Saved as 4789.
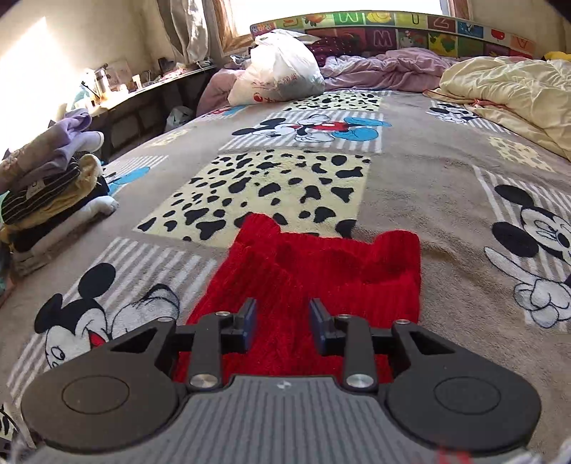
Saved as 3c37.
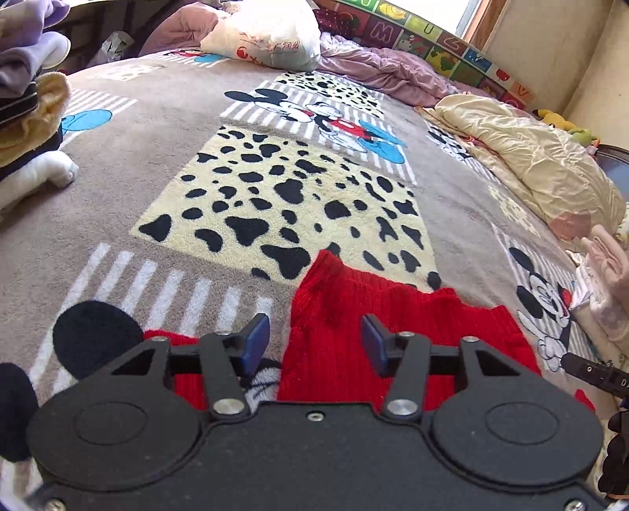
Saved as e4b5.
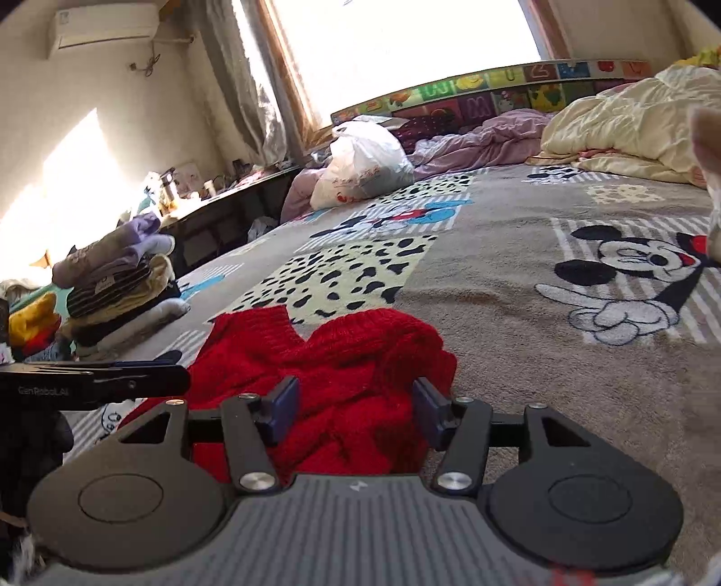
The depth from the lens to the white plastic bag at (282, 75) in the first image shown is 80.3 centimetres.
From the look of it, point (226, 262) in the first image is 21.9 centimetres from the camera.
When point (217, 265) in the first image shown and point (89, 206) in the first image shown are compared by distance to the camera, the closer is point (217, 265) in the first image shown.
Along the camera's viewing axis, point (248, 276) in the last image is 65.8 centimetres out.
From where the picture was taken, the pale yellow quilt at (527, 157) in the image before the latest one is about 67.5 centimetres away.
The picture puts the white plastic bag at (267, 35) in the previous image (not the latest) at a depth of 66.8 centimetres.
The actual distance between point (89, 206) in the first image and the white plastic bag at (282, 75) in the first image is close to 75.1 centimetres.
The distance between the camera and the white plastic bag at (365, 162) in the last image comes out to 101.3 centimetres.
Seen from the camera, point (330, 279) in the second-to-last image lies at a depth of 22.7 centimetres.
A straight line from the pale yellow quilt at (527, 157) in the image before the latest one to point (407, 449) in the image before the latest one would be 93.8 centimetres long.
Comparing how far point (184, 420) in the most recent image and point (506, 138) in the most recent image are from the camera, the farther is point (506, 138) in the most recent image.
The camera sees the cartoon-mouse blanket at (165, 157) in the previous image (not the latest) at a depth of 29.9 centimetres.
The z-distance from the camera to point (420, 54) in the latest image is 133.0 centimetres.
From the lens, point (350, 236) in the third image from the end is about 26.3 centimetres away.
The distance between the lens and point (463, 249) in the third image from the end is 22.1 centimetres.
